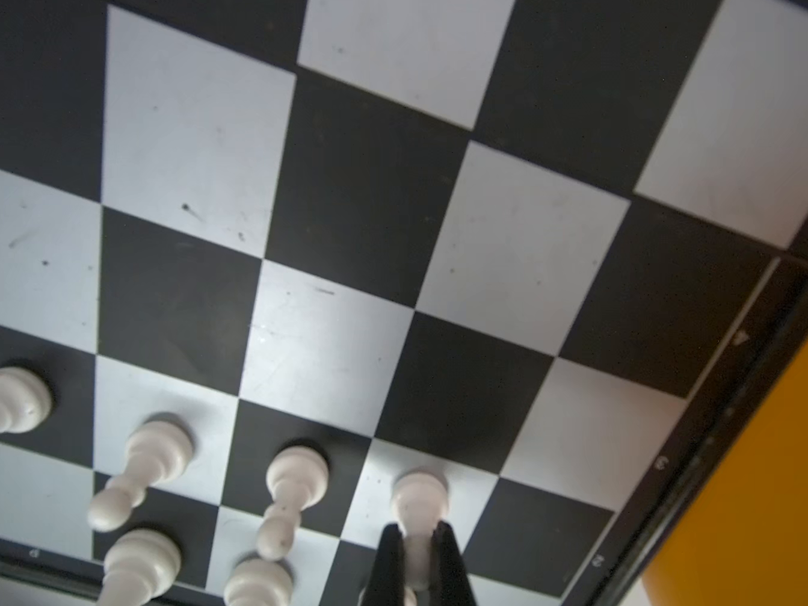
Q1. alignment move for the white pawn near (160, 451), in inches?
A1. left: 2.4 inches, then up: 0.5 inches

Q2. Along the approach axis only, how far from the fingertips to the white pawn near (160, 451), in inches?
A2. about 0.6 inches

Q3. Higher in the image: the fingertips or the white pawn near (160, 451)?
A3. the white pawn near (160, 451)

